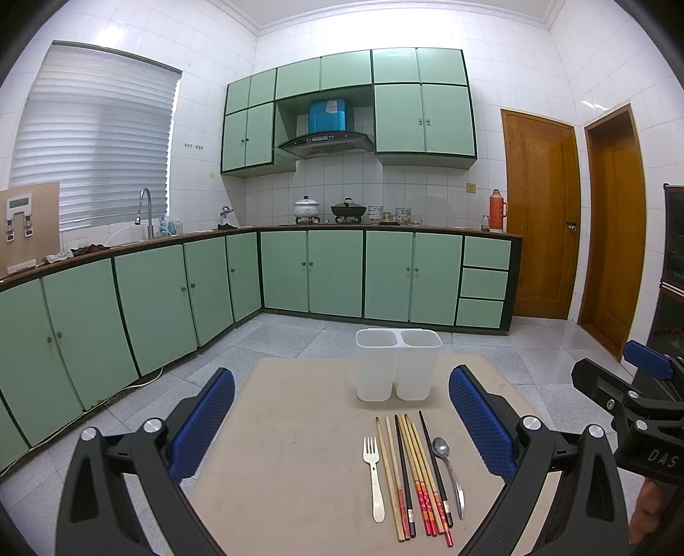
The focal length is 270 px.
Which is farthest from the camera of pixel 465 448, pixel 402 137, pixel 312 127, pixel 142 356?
pixel 312 127

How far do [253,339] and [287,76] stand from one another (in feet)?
7.622

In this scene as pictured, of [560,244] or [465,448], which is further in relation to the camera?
[560,244]

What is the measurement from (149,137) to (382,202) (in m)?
2.123

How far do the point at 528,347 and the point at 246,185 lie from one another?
10.254 ft

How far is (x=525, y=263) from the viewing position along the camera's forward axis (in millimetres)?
2065

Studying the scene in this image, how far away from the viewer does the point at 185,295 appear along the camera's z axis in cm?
142.8

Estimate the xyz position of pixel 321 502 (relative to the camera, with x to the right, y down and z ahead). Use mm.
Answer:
(-25, 277, 242)

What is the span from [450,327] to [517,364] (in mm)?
630

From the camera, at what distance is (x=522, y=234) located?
6.643 feet

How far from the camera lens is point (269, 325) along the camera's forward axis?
2.080 meters

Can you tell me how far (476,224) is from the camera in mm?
2150

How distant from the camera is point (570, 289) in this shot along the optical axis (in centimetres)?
193.5

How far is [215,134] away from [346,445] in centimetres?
277.2

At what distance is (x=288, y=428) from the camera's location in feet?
1.243

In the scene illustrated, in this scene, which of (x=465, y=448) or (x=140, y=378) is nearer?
(x=465, y=448)

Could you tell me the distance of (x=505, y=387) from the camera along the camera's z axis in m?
0.452

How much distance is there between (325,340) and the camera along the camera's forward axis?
5.990 ft

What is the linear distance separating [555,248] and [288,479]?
9.016 feet

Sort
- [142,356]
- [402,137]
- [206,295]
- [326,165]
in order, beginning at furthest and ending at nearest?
[326,165] → [402,137] → [206,295] → [142,356]

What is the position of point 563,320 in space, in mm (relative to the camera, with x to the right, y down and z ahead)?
(2255, 396, 1978)

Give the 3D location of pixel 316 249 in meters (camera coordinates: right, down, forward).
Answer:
(-0.203, -0.224, 2.086)

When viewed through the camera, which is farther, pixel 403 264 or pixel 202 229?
pixel 202 229
